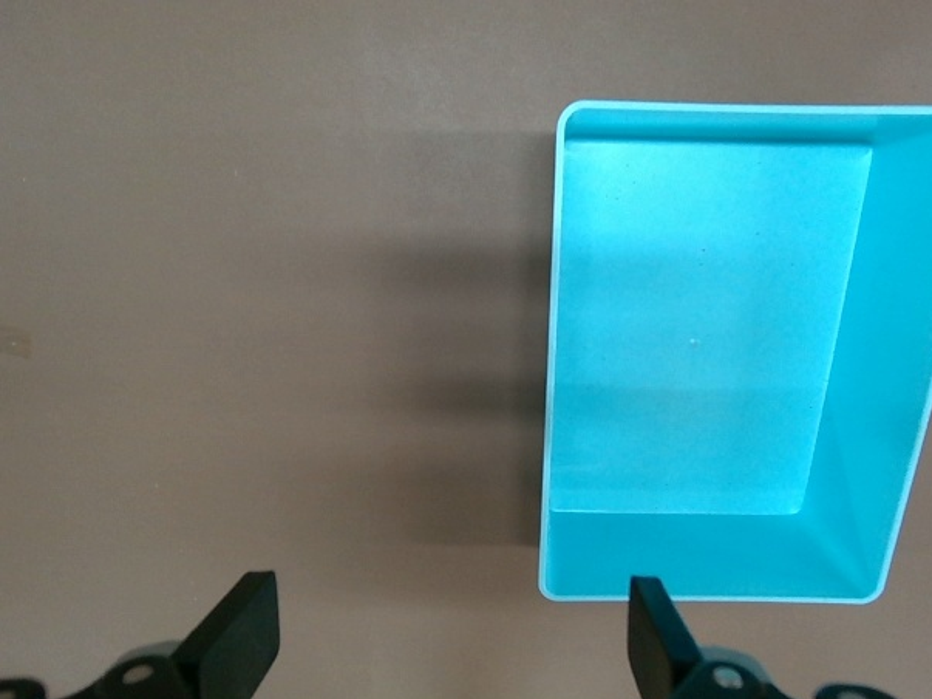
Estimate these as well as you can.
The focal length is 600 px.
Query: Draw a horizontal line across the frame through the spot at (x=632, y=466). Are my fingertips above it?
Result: No.
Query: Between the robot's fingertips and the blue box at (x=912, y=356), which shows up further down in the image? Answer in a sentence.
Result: In the image, the robot's fingertips appear further down.
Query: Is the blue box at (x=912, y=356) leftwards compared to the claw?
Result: No.
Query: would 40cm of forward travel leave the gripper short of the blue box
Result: No.
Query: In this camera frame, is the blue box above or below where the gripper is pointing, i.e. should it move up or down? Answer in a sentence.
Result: The gripper, to aim squarely at the blue box, must move in the image up.
